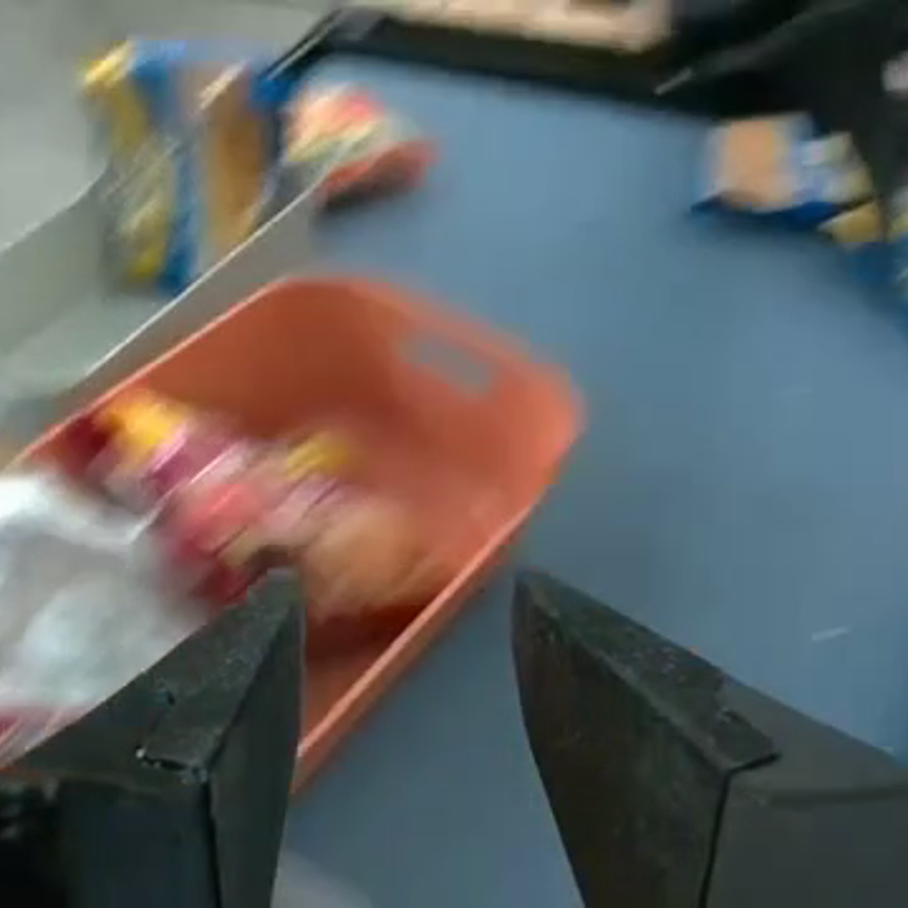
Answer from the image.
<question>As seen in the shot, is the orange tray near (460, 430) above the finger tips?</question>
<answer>Yes.</answer>
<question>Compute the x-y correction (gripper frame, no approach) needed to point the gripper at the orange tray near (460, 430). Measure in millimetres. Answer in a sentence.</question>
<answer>The gripper should go 42 millimetres to the right and 52 millimetres down.</answer>
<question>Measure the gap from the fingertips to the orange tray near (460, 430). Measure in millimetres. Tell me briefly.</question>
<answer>About 247 millimetres from the orange tray near (460, 430).</answer>
